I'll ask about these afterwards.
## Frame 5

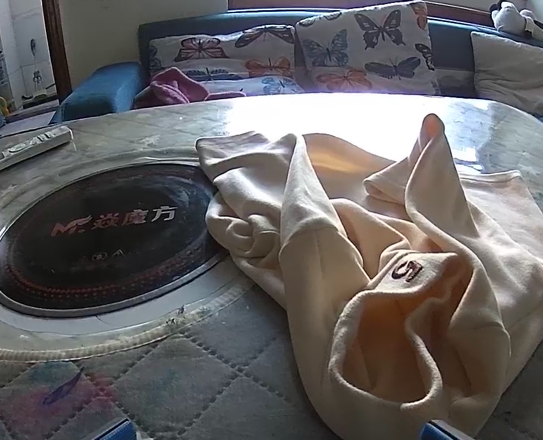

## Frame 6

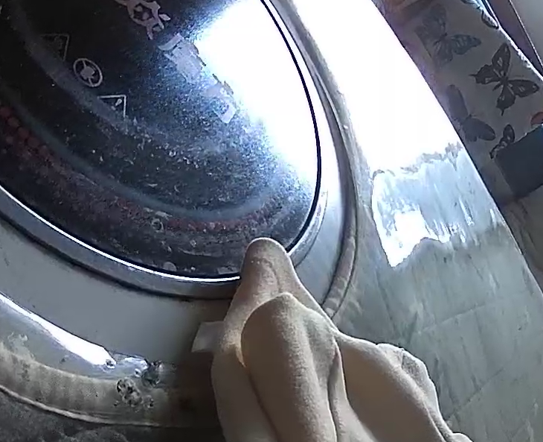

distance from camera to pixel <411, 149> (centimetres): 42.5
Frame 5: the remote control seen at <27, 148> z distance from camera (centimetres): 51.7
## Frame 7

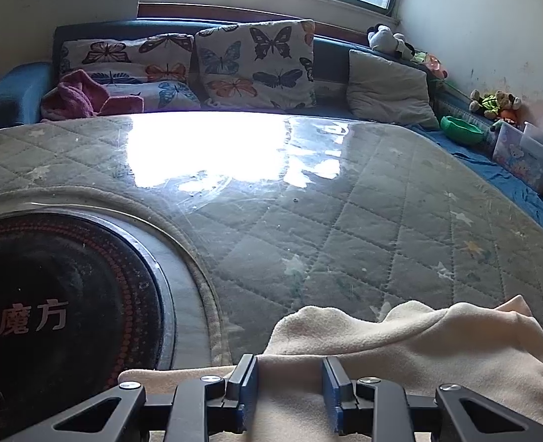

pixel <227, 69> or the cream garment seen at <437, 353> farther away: pixel <227, 69>
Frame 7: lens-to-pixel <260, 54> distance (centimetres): 169.5
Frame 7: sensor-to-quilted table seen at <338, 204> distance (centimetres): 34.2
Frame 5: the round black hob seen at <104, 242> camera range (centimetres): 33.8
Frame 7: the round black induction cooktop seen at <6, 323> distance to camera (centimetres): 17.1
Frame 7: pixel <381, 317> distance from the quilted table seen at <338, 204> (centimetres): 14.0
